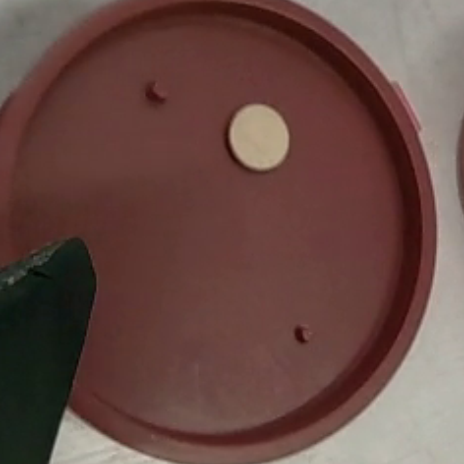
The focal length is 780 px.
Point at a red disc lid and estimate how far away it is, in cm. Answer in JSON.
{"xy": [207, 132], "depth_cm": 23.9}
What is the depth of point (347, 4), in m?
0.351
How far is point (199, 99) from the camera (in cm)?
23.9
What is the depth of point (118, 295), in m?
0.217
